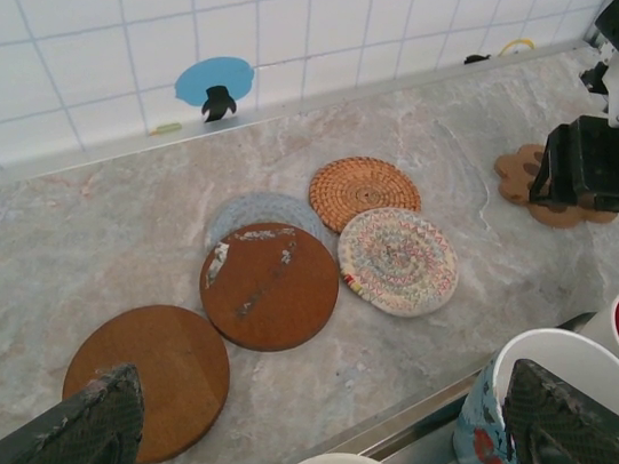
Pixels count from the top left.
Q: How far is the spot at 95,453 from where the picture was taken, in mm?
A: About 78 millimeters from the camera.
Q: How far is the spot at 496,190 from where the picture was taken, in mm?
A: About 457 millimeters from the camera.
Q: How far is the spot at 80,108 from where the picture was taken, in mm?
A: About 454 millimeters from the camera.
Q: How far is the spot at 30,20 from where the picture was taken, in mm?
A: About 380 millimeters from the camera.
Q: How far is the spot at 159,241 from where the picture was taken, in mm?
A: About 392 millimeters from the camera.
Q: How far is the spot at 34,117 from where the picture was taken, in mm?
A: About 440 millimeters from the camera.
